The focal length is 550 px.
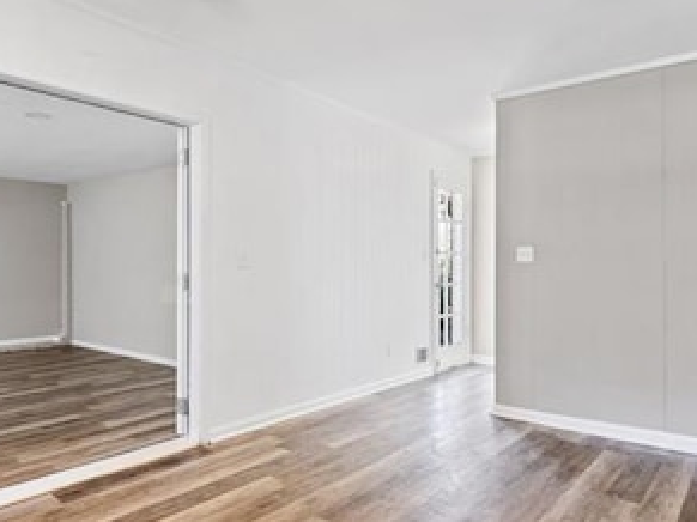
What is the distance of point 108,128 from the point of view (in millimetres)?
5078

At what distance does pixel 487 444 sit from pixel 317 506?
1.52 meters

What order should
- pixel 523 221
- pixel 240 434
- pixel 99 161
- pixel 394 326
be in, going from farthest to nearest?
pixel 99 161 → pixel 394 326 → pixel 523 221 → pixel 240 434

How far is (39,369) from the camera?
5935mm

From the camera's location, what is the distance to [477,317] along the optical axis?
22.9 ft

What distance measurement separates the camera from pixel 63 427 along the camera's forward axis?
3.75 meters

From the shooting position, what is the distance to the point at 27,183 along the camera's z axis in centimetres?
779

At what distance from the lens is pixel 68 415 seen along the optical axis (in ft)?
13.4

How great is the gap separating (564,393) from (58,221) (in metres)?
7.34

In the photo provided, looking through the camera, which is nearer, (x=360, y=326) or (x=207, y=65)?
(x=207, y=65)

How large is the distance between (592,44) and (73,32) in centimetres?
303

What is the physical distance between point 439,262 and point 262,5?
12.6ft

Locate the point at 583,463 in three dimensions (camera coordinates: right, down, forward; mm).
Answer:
(1412, 1247, 3368)

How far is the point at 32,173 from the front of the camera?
728 centimetres

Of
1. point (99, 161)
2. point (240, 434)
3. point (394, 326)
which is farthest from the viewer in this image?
point (99, 161)

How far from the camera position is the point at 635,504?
2.79 m

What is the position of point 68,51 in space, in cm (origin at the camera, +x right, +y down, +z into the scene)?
(-147, -108, 282)

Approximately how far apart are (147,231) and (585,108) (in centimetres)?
526

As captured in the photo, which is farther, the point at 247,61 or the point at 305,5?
the point at 247,61

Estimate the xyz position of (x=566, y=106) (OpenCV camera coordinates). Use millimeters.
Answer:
(1582, -1116, 4232)

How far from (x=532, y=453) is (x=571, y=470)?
30 centimetres

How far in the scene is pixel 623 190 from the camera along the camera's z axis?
3.98m

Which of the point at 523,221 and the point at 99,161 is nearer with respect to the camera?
the point at 523,221
